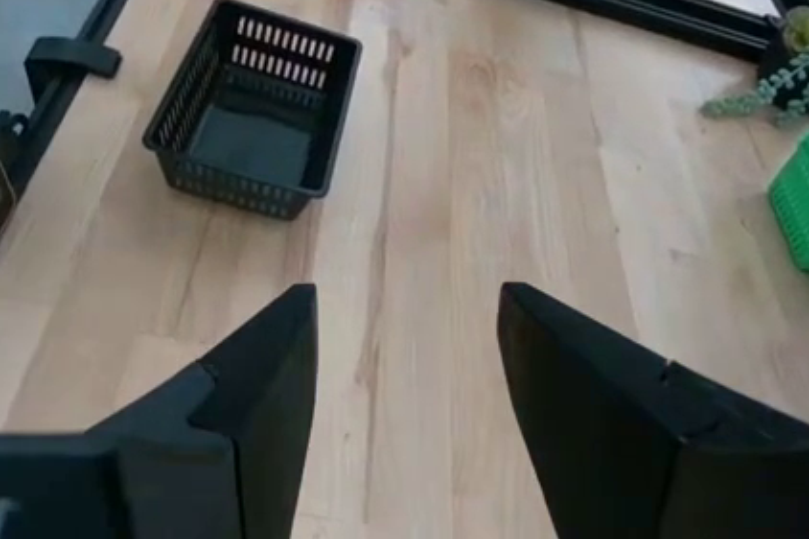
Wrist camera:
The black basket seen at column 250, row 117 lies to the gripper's left.
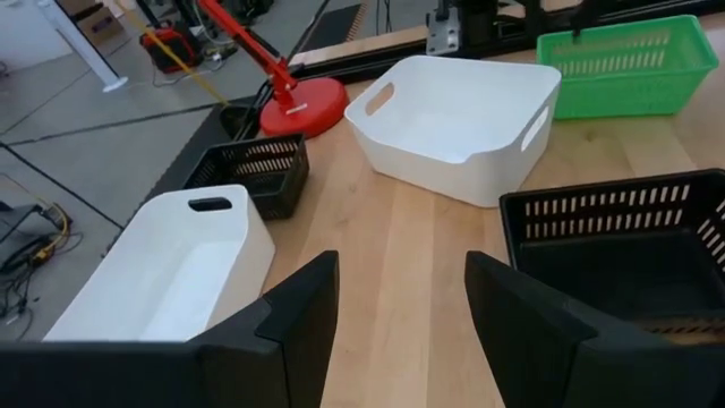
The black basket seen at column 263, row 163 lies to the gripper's left.
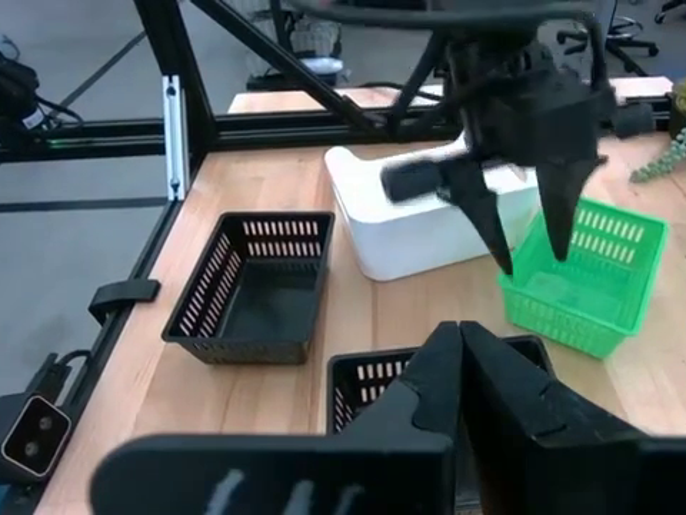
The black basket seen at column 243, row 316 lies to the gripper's left.
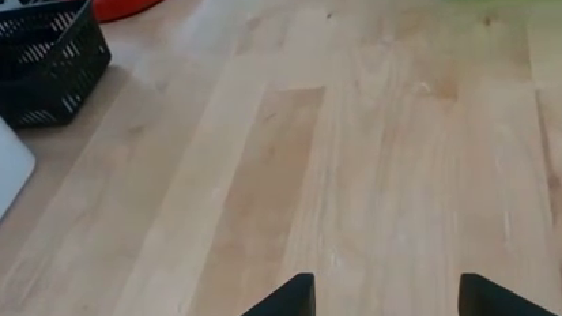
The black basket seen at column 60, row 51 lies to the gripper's left.
